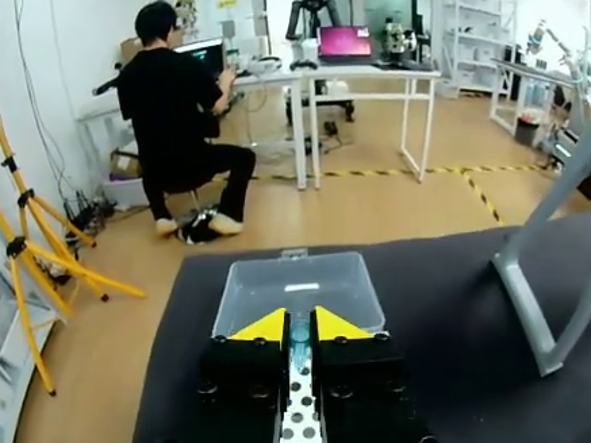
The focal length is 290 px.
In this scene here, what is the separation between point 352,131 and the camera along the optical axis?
99.78 inches

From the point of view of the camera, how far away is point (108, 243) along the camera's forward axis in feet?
5.12

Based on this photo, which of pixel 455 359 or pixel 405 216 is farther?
pixel 405 216

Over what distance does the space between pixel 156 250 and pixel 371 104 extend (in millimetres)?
2817

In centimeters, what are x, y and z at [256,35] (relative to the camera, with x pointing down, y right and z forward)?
(-345.9, -74.7, 452.2)

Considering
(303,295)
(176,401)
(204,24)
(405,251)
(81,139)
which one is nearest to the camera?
(176,401)

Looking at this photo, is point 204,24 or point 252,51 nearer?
point 204,24

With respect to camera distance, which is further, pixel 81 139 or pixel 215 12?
pixel 215 12

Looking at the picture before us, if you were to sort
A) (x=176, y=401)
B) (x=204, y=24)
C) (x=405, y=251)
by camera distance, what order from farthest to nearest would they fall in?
(x=204, y=24) > (x=405, y=251) > (x=176, y=401)

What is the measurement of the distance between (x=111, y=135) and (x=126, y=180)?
0.48 meters

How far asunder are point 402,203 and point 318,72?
900 millimetres

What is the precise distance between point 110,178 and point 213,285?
1.93m

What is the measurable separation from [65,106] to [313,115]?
1864 millimetres

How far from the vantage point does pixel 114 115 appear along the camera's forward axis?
1497 mm

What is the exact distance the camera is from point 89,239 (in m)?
1.50

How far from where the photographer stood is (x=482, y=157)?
79.03 inches

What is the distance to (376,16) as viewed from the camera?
13.999 feet

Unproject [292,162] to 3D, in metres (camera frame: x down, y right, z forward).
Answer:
(-0.446, -0.020, 2.157)

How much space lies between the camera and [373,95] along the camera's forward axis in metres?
1.48

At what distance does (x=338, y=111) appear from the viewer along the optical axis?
3.01m

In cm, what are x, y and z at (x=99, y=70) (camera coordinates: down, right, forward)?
(-129.6, -174.7, 183.7)

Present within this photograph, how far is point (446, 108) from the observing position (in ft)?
9.75

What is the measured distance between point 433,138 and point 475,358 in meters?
2.52
